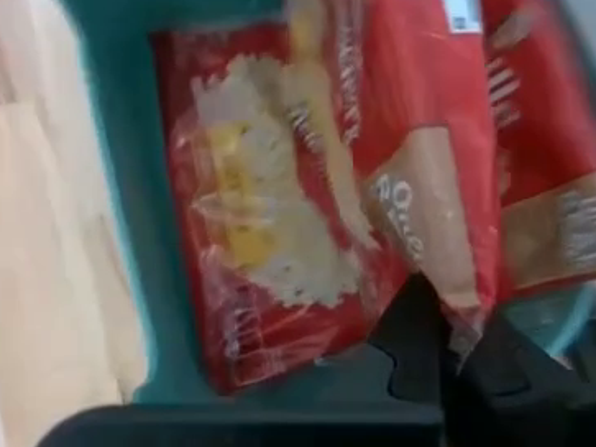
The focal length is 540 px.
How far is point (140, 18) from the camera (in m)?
0.220
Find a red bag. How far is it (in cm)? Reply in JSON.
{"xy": [572, 237], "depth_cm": 15.9}
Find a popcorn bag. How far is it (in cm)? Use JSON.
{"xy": [294, 271], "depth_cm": 21.2}
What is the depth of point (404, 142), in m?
0.095
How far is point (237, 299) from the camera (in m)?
0.205
